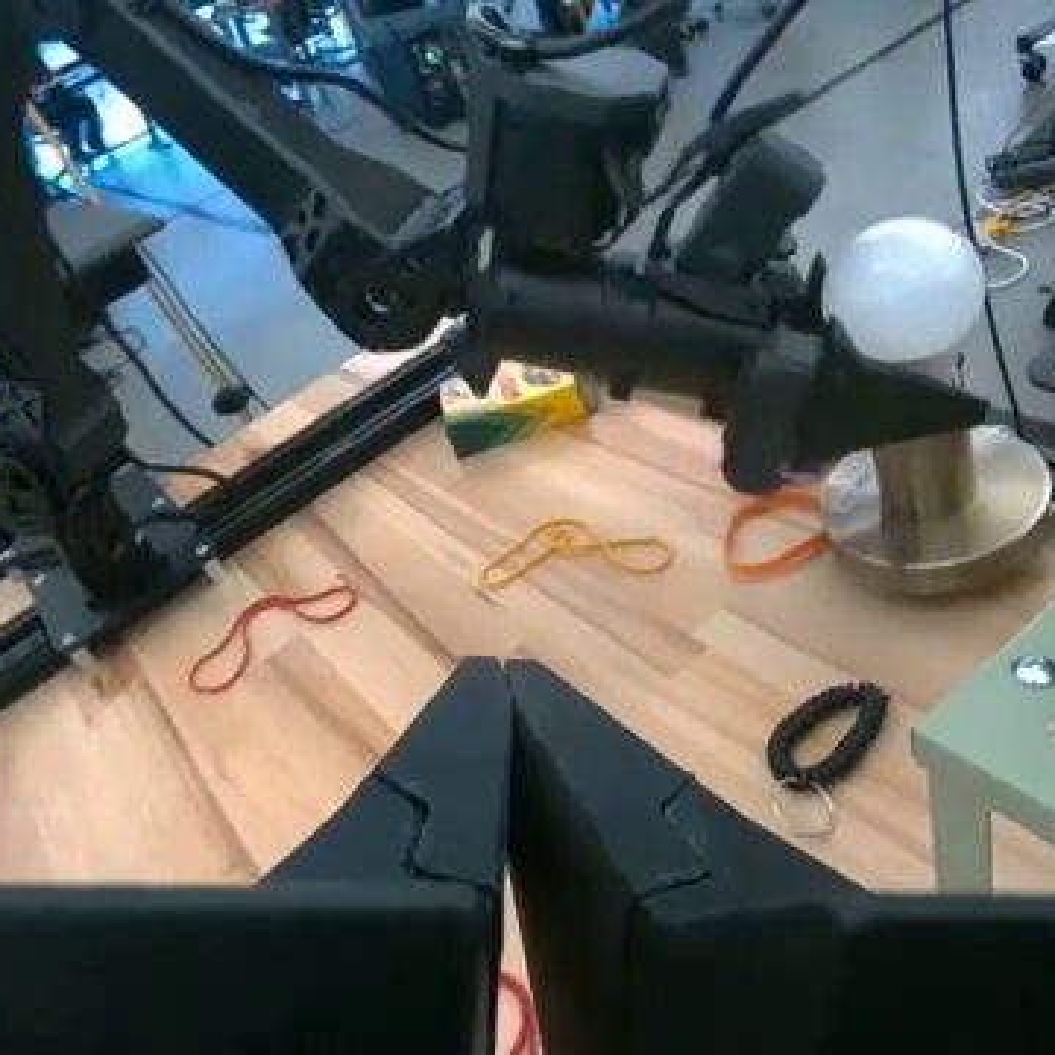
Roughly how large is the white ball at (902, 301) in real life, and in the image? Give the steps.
True size ~ 5.7 cm
Opposite edges: (902, 218), (902, 364)
Size in pixels = 364 - 218 = 146 px
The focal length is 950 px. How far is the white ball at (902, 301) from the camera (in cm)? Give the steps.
Depth = focal length * true size / size in pixels = 950 * 5.7 / 146 = 37.1 cm
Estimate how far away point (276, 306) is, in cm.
353.5
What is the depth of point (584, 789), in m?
0.072
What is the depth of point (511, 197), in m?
0.380
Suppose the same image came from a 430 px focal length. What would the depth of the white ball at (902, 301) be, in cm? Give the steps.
Depth = focal length * true size / size in pixels = 430 * 5.7 / 146 = 16.8 cm
